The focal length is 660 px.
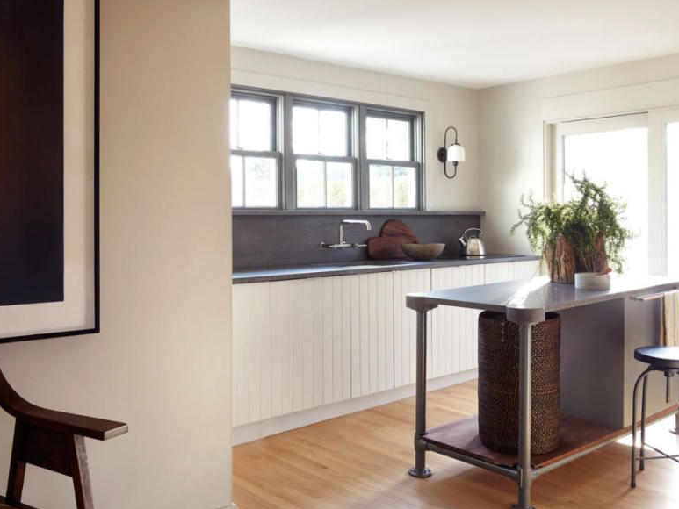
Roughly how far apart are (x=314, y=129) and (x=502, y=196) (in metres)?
1.98

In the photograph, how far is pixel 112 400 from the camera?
2266mm

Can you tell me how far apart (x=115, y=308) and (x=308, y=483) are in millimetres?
1405

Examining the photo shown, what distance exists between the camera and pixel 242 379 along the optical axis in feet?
11.8

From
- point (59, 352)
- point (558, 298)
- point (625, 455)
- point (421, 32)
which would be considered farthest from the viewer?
point (421, 32)

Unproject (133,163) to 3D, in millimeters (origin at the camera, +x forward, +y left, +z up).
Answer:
(2294, 722, 318)

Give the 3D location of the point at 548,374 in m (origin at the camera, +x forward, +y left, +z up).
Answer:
(3.10, -0.97, -0.56)

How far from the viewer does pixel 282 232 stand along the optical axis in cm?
467

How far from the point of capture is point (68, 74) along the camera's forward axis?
6.84 ft

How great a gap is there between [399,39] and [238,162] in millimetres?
1338

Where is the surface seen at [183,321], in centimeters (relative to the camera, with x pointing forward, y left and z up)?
(244, 58, -25)

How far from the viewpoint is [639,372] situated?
3.60 metres

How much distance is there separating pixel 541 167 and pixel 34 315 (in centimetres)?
461

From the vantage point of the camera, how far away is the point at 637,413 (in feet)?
11.8

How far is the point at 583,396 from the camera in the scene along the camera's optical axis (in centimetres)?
358

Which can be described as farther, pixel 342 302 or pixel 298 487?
pixel 342 302

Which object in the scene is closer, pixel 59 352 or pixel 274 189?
pixel 59 352

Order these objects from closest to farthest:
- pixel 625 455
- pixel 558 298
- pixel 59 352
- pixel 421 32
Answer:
pixel 59 352 → pixel 558 298 → pixel 625 455 → pixel 421 32

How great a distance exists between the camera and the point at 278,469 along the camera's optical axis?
130 inches

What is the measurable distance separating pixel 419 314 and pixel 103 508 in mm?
1598

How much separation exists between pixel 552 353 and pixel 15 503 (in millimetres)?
2309

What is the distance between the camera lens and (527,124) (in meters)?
5.76

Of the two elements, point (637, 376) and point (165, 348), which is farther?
point (637, 376)
